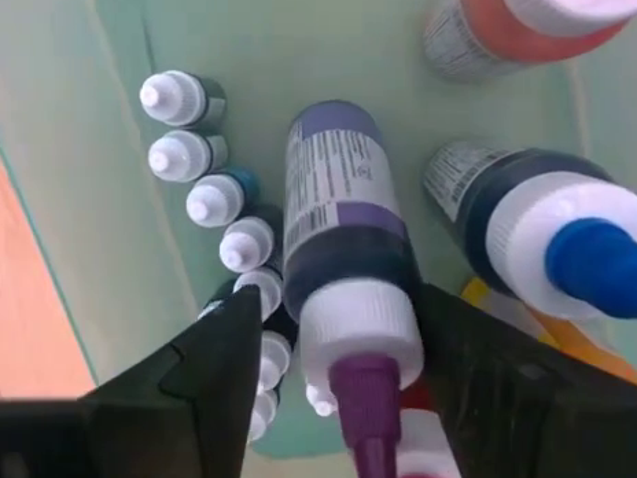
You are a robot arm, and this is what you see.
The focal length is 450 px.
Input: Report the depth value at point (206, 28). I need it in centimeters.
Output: Roughly 16.8cm.
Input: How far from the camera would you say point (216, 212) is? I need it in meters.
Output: Close to 0.145m.
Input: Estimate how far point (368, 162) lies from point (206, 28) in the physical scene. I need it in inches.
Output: approx 3.6in
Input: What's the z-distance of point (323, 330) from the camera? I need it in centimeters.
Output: About 8.8cm from the camera.
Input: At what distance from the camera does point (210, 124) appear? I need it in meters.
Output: Its depth is about 0.165m.
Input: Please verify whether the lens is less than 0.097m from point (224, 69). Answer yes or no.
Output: no
